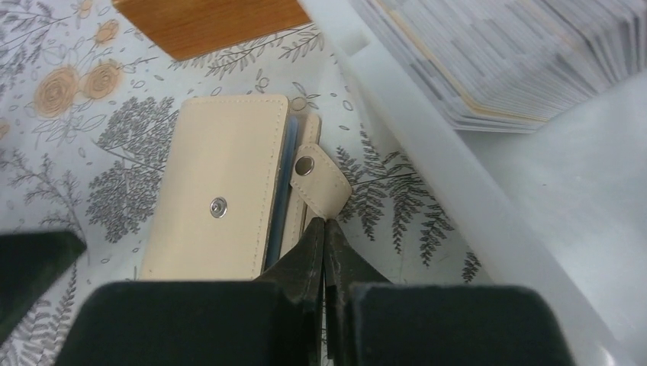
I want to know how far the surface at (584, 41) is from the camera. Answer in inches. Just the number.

2.9

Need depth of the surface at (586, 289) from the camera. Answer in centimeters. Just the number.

12.1

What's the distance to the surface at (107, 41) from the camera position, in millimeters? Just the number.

227

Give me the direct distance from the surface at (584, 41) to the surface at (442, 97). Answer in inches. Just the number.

1.3

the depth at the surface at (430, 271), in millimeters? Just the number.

138

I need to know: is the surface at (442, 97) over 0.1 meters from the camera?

nope

